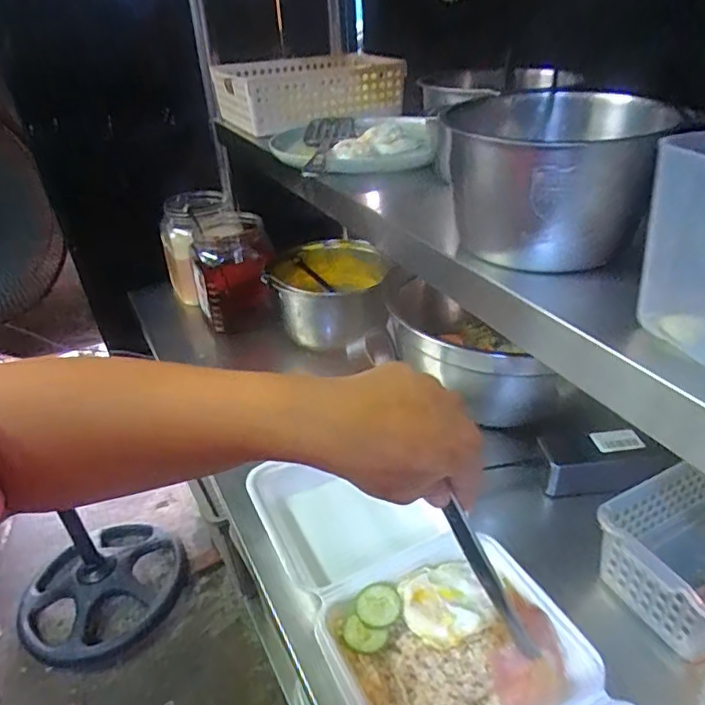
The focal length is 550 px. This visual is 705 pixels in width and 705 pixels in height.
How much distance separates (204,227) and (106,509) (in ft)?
3.466

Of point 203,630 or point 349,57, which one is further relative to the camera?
point 203,630

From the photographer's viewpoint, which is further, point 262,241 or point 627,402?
point 262,241

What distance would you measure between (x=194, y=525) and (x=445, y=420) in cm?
140.6

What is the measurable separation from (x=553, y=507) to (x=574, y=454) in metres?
0.064

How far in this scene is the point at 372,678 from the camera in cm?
43.6

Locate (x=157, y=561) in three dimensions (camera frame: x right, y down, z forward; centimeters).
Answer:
(-51.6, 55.3, 145.4)

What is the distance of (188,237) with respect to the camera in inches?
38.47

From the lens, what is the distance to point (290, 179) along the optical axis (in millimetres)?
854

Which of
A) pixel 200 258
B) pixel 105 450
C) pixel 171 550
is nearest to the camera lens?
pixel 105 450

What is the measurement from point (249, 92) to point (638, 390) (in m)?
0.695

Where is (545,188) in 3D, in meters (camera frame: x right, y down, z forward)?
(0.131, -0.111, 0.372)

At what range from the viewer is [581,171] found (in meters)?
0.367

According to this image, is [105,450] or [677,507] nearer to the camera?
[105,450]

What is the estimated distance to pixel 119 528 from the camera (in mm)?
1513

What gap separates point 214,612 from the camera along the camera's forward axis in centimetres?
135.0

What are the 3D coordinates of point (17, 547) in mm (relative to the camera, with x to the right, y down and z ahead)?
(-893, 520, 1465)

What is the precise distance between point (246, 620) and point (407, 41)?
1.347m

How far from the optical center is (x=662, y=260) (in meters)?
0.332

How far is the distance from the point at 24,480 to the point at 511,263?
35.5 cm

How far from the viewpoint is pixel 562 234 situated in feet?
1.319

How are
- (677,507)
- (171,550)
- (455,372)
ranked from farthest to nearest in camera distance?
(171,550)
(455,372)
(677,507)

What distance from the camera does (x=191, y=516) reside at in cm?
157.4
